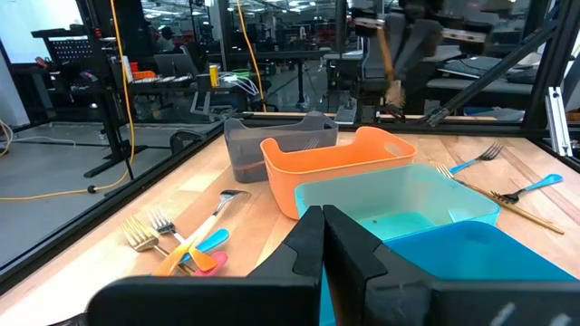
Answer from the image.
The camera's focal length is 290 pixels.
A bar sliding in from the right side of the image would reach which one last, the gold fork seen at (542, 223) or the plain silver fork seen at (164, 225)?
Answer: the plain silver fork
If the image were flipped top-to-bottom, would the gold fork seen at (542, 223) lie to the left or right of the plain silver fork seen at (164, 225)?
Answer: right
